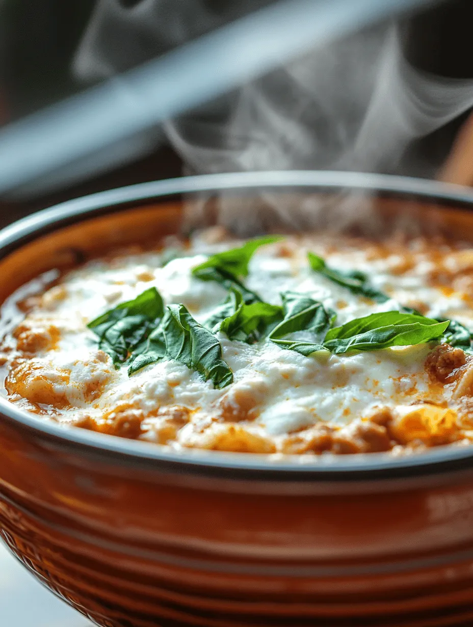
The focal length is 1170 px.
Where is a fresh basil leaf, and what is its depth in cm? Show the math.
Position in the image: (384, 332)
Edges: (324, 340), (448, 323)
Apparent span = sqrt((448 - 324)^2 + (340 - 323)^2) = 125 px
Real span ≈ 4.2 cm
Depth = focal length * real span / apparent span = 1170 * 4.2 / 125 = 39.3 cm
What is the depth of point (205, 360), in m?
0.388
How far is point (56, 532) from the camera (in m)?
0.326
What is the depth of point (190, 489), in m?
0.303
